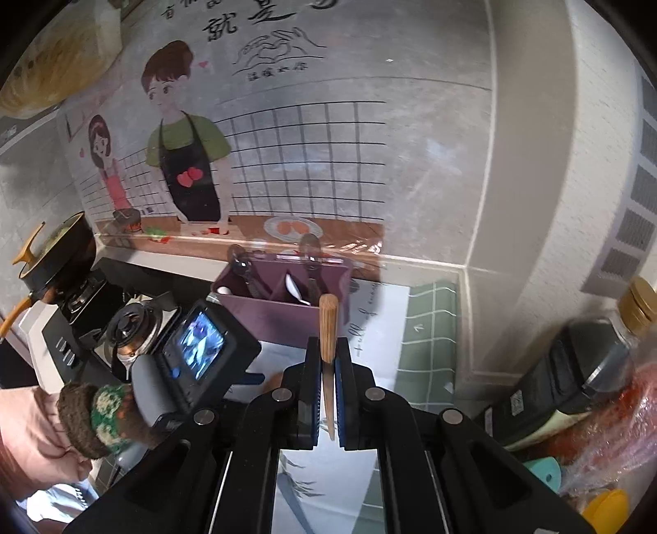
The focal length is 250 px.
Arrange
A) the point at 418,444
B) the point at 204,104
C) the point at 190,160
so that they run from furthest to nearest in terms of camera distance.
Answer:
the point at 190,160
the point at 204,104
the point at 418,444

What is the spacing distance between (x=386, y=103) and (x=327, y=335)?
0.301 metres

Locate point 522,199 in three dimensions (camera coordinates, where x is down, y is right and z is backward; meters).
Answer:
(-0.073, 0.178, -0.171)

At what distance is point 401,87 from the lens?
23.7 centimetres

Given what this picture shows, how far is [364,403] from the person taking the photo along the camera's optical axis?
0.239 feet

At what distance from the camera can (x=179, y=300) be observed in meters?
0.466

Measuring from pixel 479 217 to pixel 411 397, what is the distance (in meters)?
0.271

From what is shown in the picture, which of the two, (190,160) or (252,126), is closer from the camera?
(252,126)

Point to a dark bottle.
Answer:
(575, 369)

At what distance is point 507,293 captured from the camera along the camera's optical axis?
0.651 ft

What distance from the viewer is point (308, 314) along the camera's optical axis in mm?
302

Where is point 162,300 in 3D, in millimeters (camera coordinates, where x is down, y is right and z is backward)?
(41, -317, -411)

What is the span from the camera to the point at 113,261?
0.659 metres

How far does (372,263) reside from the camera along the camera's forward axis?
0.429 metres

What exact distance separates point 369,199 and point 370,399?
0.335 m

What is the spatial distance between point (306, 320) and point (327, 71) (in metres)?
0.329

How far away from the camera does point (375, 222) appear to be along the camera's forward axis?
1.276 feet

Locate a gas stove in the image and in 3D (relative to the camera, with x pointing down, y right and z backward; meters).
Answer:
[131,328], at (0.099, -0.386, -0.381)

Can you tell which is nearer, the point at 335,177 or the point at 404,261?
the point at 335,177
